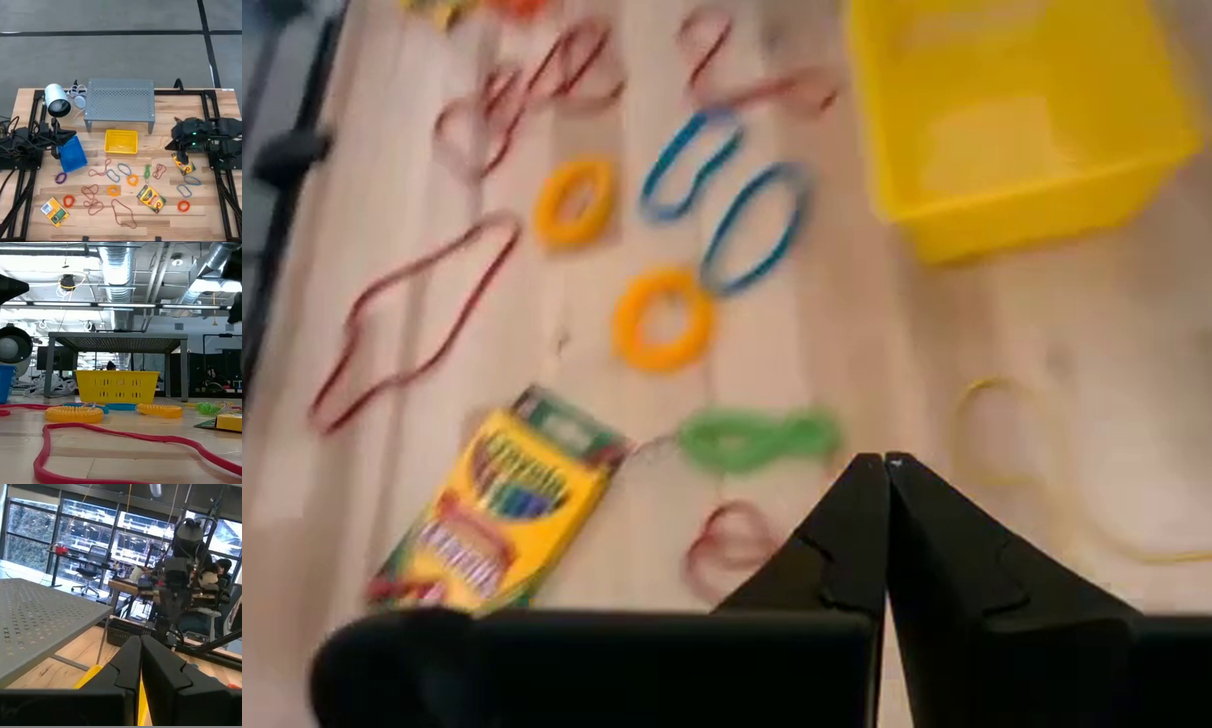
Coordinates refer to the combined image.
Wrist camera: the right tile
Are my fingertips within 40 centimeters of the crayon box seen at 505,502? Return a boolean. true
